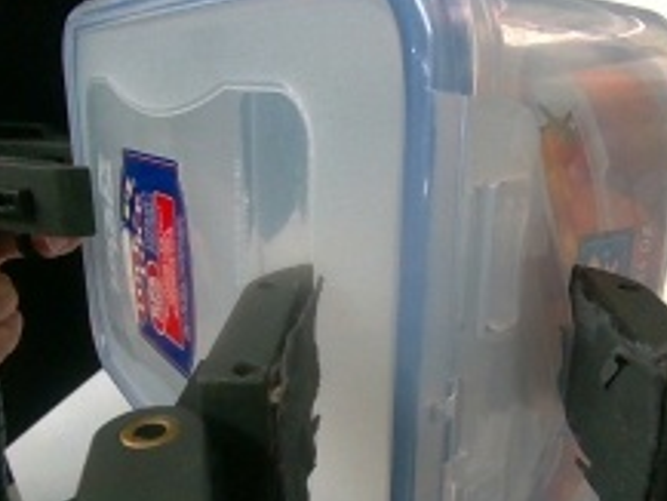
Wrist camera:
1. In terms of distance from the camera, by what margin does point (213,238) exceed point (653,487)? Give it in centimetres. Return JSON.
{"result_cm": 9.4}
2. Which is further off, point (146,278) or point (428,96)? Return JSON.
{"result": "point (146,278)"}
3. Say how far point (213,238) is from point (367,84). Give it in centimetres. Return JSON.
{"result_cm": 8.6}
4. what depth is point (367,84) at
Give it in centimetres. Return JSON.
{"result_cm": 9.1}
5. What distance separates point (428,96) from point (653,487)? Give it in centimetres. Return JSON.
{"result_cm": 5.3}
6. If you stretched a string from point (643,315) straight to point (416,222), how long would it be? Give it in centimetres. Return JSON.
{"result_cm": 3.3}
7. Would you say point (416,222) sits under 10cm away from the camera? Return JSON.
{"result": true}
